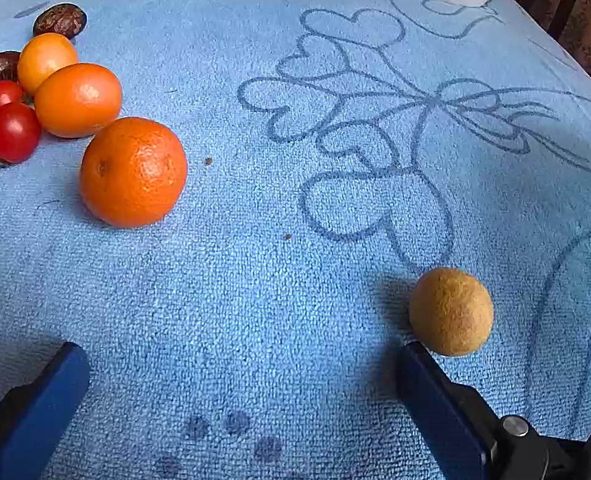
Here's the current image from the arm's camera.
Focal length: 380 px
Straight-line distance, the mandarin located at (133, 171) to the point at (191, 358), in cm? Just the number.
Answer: 5.9
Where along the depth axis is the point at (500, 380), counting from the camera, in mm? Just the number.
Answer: 108
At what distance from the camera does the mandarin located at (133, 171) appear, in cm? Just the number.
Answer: 10.6
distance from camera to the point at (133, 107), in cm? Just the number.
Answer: 16.4
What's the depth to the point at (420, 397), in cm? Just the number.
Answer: 9.3
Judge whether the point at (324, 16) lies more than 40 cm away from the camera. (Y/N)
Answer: N
